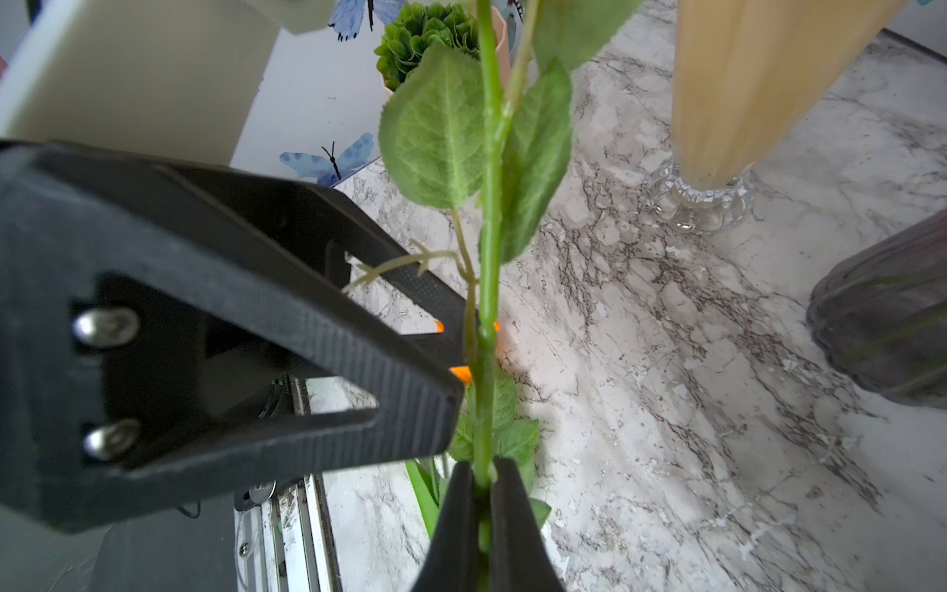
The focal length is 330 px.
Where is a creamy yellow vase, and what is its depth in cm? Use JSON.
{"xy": [764, 54], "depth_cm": 16.6}
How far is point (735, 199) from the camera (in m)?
0.289
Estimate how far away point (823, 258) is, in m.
0.276
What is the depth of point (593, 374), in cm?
29.0
